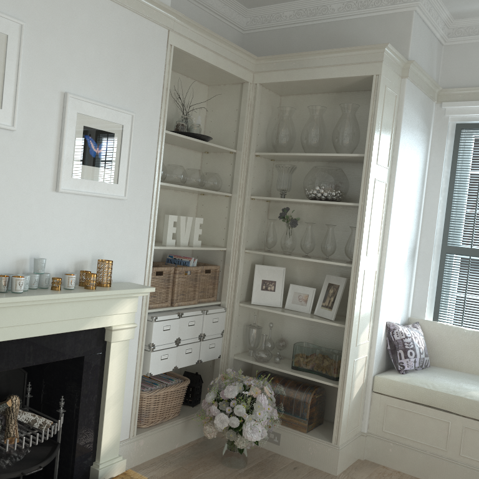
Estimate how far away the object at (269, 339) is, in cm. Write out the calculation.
Opposite edges: (270, 322), (270, 351)
Physical size ≈ 22.7 cm
Apparent size = 351 - 322 = 29 px
Focal length ≈ 550 px
Distance from the camera = focal length · physical size / apparent size = 550 · 22.7 / 29 = 430.5 cm
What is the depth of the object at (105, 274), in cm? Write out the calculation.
Opposite edges: (105, 259), (103, 287)
Physical size ≈ 14.9 cm
Apparent size = √((105 - 103)² + (287 - 259)²) = 28 px
Distance from the camera = focal length · physical size / apparent size = 550 · 14.9 / 28 = 292.7 cm
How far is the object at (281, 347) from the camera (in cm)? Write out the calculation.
Opposite edges: (281, 336), (280, 359)
Physical size ≈ 18.0 cm
Apparent size = √((281 - 280)² + (359 - 336)²) = 23 px
Distance from the camera = focal length · physical size / apparent size = 550 · 18.0 / 23 = 430.4 cm
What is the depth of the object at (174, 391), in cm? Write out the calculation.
Opposite edges: (174, 372), (172, 415)
Physical size ≈ 30.8 cm
Apparent size = √((174 - 172)² + (415 - 372)²) = 43 px
Distance from the camera = focal length · physical size / apparent size = 550 · 30.8 / 43 = 394.0 cm
